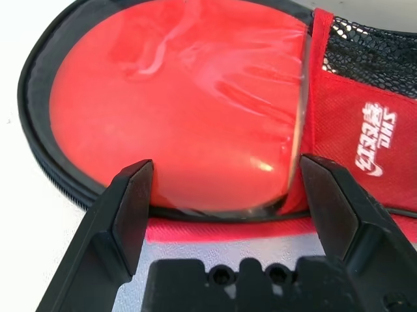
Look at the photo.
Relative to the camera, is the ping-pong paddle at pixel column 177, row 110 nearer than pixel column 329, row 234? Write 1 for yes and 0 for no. 0
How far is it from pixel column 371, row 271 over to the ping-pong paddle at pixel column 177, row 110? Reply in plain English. The distance is about 106 millimetres.
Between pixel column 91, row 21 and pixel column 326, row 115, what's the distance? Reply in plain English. I get 149 millimetres.
